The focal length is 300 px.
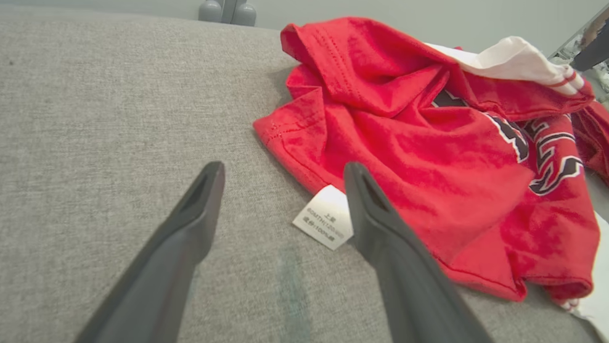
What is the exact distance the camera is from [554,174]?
22.5 cm

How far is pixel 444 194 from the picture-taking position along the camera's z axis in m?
0.17

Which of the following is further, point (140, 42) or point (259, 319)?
point (140, 42)

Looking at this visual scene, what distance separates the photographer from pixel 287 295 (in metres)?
0.14

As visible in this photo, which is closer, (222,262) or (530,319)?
(222,262)

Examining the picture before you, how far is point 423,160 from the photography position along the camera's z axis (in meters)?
0.19

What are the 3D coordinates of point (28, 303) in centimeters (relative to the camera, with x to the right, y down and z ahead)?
(-9.7, 4.7, 9.5)

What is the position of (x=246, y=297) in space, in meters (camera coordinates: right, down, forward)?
(-0.025, 0.053, 0.128)

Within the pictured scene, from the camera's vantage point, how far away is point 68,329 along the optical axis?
96mm

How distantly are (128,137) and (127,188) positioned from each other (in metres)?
0.03

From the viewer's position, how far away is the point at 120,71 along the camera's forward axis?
17.3 cm

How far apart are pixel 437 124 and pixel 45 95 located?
24.4 centimetres

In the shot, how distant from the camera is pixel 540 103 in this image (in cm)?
24.3

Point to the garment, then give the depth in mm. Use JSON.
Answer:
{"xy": [431, 171], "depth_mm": 179}

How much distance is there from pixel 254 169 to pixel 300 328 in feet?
0.27

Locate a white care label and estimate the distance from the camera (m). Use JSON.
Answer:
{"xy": [325, 223], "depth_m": 0.150}

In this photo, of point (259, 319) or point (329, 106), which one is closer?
point (259, 319)

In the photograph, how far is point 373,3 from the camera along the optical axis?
2.062ft

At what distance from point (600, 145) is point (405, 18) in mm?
499
